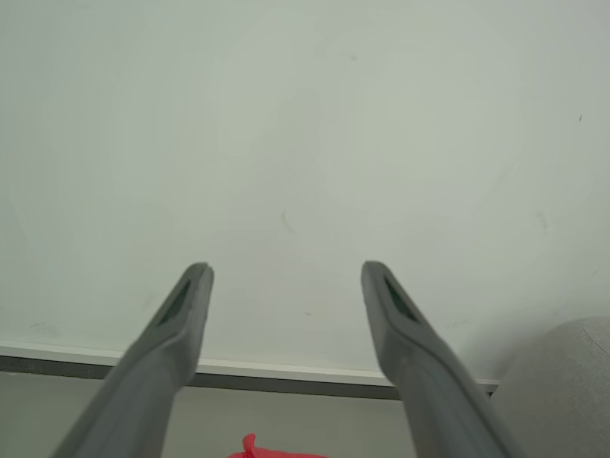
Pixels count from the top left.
Input: In terms of distance from the camera, does the surface at <258, 242> exceed the surface at <471, 403>? Answer in JSON.
Output: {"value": true}
Input: How far off is the surface at <157, 380> from whoever took this picture? (in centimeters) Answer in JSON.
Output: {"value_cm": 7.0}
Input: How far is the surface at <38, 294> from where the picture was taken? (in centimeters) Answer in JSON.
Output: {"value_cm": 58.1}
